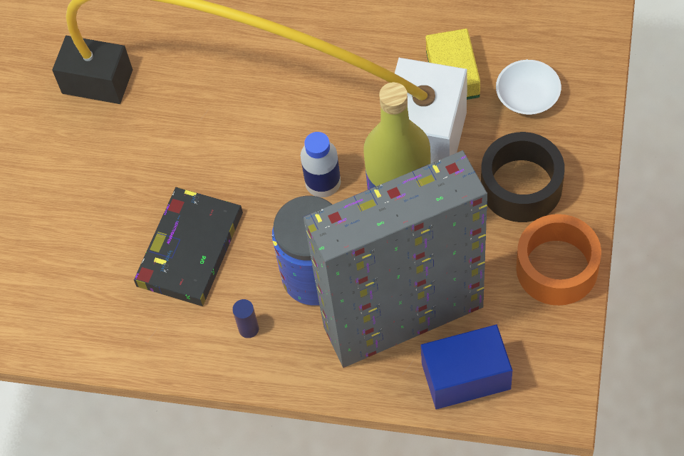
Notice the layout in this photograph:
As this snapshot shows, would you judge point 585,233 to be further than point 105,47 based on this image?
No

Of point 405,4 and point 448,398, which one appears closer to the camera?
point 448,398

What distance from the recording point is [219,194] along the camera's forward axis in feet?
6.459

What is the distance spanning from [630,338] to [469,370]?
2.924 ft

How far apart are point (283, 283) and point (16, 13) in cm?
57.0

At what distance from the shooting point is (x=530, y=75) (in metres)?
2.012

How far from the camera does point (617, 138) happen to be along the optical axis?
77.51 inches

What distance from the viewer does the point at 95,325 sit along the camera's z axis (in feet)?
6.218

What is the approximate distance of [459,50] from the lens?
2000 mm

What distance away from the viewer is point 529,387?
5.975ft

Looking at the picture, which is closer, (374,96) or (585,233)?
(585,233)

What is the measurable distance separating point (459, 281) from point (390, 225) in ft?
0.649

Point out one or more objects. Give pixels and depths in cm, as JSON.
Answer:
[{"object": "bottle", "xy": [320, 165], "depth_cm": 189.3}]

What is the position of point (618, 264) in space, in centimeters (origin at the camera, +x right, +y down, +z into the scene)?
(47.2, 6.3, 265.9)

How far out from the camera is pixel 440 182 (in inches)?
64.13

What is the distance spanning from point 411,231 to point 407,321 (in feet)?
0.722

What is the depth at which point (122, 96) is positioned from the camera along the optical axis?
2044 mm

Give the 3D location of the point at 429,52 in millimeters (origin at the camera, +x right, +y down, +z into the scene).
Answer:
(113, -227, 2005)
